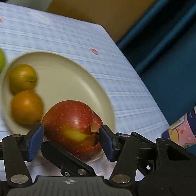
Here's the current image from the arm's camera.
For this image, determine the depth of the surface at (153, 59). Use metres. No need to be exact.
Looks like 0.62 m.

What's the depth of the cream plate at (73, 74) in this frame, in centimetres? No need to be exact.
That's 31 cm.

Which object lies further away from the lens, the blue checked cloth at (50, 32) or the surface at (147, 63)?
The more distant is the surface at (147, 63).

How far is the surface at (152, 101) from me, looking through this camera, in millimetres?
About 506 mm from the camera.

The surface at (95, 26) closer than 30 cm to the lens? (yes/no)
No

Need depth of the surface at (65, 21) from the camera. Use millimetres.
I'd estimate 464 mm.

